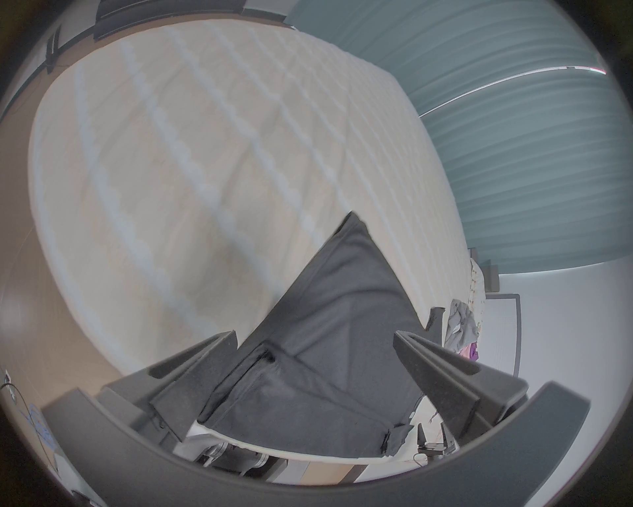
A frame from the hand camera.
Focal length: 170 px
What's the range from the camera to the surface at [302, 101]?
A: 220 millimetres
B: 404 millimetres
C: 120 millimetres
D: 741 millimetres
A

What's the distance from my viewpoint to the surface at [349, 370]?
A: 108 millimetres
B: 214 millimetres
B

Give me the depth of the surface at [353, 379].
A: 141 millimetres
B: 216 millimetres
B

Which is further into the scene, the surface at [412, 325] or the surface at [292, 310]?
A: the surface at [412, 325]
B: the surface at [292, 310]
A

Which is nearest the camera out of the surface at [246, 190] and the surface at [216, 278]?
A: the surface at [246, 190]
B: the surface at [216, 278]
B

Could you tell me how far apart the surface at [349, 370] and the surface at [292, 310] really are?
A: 136 millimetres
B: 268 millimetres
C: 191 millimetres
A

